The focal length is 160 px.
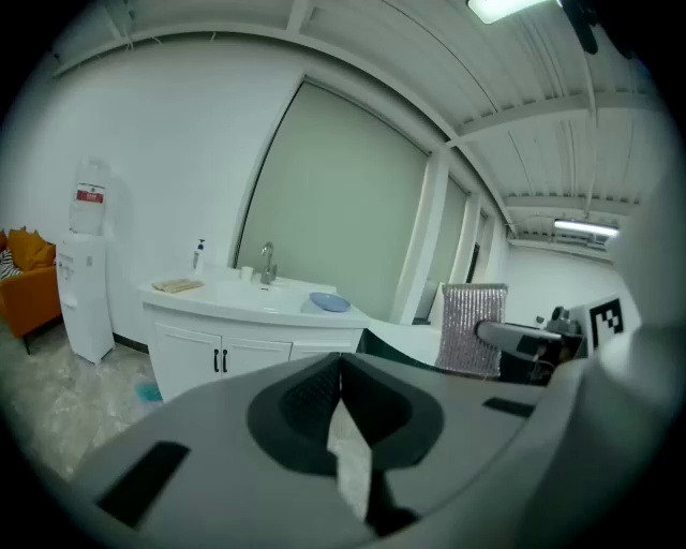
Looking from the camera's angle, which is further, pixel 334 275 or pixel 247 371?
pixel 334 275

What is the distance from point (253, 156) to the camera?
2.588ft

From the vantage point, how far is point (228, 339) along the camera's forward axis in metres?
0.54

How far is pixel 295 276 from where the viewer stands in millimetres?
1227

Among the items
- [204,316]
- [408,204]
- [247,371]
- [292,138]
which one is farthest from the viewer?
[408,204]

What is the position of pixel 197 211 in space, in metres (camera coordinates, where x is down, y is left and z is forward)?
(-0.375, 0.847, 0.730)

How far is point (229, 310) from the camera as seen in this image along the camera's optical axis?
0.51 meters

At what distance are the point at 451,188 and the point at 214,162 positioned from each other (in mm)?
2550

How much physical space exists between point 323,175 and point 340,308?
100.7 cm

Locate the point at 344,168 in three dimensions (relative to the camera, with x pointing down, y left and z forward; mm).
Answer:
(-879, -27, 1192)

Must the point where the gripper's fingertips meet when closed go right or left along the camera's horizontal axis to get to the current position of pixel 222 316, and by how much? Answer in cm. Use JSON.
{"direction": "left", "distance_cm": 44.3}

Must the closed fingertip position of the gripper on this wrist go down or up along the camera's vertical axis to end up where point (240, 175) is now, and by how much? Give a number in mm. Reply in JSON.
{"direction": "up", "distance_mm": 657}

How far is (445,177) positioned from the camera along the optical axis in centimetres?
146.8

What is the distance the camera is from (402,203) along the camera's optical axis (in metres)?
1.50

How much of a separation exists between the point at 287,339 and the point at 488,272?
3.32 m

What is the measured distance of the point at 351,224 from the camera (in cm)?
132.4

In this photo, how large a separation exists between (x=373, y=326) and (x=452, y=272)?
65.52 inches

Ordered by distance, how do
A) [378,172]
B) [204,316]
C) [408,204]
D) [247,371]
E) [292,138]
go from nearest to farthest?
[204,316], [247,371], [292,138], [378,172], [408,204]

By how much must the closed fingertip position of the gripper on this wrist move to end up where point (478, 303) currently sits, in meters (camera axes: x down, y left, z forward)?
(-0.016, -0.169, 0.060)

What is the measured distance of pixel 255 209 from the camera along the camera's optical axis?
1.01 meters

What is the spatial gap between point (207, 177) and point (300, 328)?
3.355ft

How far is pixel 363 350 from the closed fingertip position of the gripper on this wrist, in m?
1.05

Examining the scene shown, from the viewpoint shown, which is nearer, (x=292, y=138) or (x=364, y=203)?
(x=292, y=138)

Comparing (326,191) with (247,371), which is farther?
(326,191)

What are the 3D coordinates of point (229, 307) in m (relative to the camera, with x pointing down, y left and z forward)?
(0.117, 0.403, 0.512)

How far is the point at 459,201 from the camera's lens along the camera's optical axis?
1.89 meters

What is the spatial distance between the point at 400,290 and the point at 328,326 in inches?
46.93
